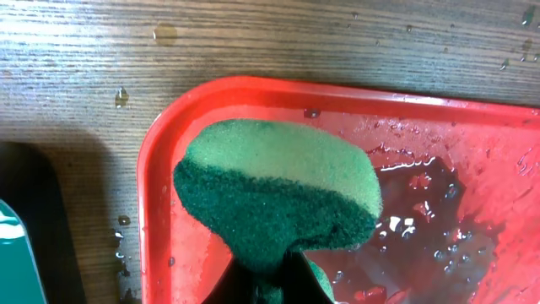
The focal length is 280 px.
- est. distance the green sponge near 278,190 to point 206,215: 2.1 cm
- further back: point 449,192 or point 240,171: Point 449,192
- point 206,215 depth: 7.3 cm
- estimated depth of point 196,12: 11.9 cm
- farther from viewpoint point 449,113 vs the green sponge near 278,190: Point 449,113
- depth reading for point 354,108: 14.6 cm
